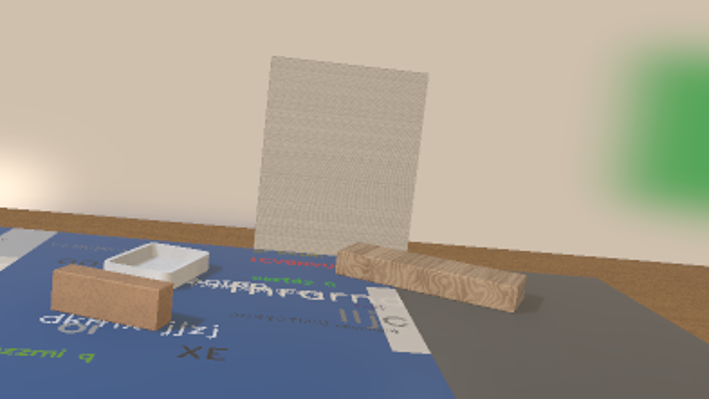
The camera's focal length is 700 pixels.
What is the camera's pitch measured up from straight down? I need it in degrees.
approximately 81 deg
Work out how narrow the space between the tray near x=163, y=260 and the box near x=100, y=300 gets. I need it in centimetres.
approximately 5.6 cm
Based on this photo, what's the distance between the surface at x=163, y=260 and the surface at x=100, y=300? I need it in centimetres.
approximately 14.6 cm
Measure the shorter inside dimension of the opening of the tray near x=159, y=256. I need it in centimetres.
approximately 5.0 cm
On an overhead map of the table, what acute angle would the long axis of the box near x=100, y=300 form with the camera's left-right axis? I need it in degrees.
approximately 13 deg
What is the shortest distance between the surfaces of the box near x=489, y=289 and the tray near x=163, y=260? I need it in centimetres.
approximately 11.4 cm
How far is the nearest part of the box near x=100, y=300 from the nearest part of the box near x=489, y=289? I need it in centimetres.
approximately 19.9 cm
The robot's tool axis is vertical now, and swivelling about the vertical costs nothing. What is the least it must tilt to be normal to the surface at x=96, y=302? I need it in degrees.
approximately 90 deg
